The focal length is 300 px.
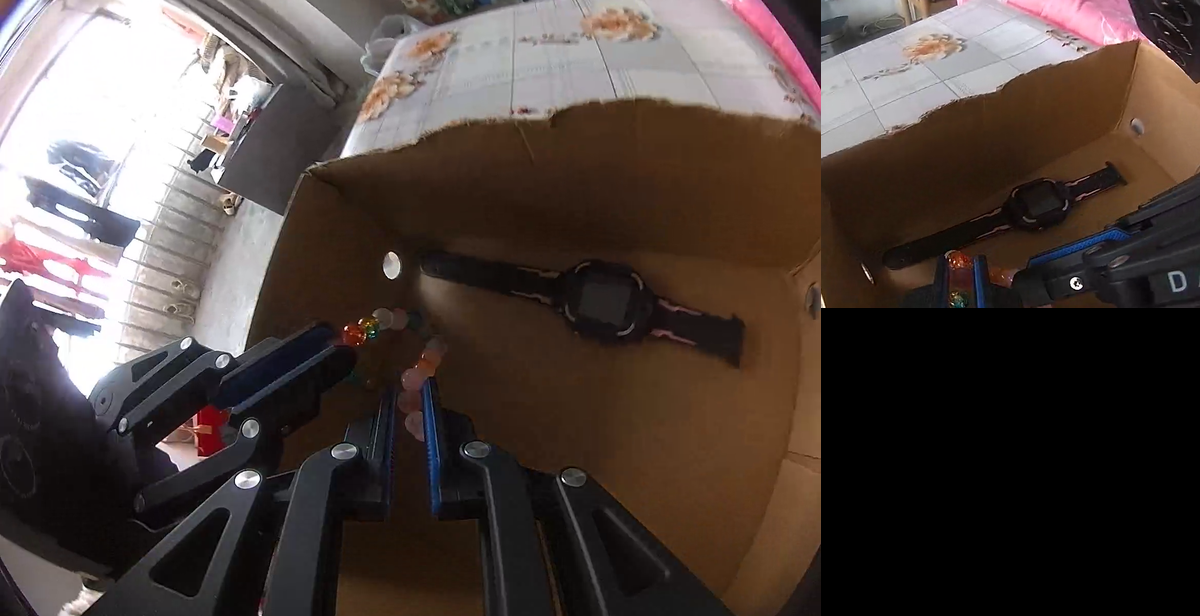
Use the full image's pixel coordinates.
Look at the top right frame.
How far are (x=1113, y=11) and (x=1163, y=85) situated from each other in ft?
1.150

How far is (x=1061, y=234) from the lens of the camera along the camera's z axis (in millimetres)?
242

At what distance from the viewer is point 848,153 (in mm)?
156

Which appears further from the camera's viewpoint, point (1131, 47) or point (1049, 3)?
point (1049, 3)

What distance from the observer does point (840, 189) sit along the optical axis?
0.543 ft

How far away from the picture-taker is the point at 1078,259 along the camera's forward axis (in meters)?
0.112

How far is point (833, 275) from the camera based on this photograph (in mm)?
116

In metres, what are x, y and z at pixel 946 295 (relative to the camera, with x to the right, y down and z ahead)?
(-0.020, 0.045, 0.087)

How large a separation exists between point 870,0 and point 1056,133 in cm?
191.4

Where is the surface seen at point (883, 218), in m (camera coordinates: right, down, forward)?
(-0.093, 0.047, 0.205)

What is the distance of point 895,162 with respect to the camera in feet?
0.597

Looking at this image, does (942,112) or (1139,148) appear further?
(1139,148)

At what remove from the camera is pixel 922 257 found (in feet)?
0.723

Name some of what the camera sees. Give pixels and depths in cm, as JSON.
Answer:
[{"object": "floral tiled sheet", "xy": [881, 80], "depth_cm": 40.7}, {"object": "open cardboard box", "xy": [959, 143], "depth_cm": 20.7}]

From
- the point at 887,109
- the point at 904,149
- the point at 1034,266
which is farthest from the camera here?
the point at 887,109

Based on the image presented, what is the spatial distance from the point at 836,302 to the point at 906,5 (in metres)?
1.330

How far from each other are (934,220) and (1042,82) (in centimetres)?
14.1

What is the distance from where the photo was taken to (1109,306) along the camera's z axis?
20.0 cm
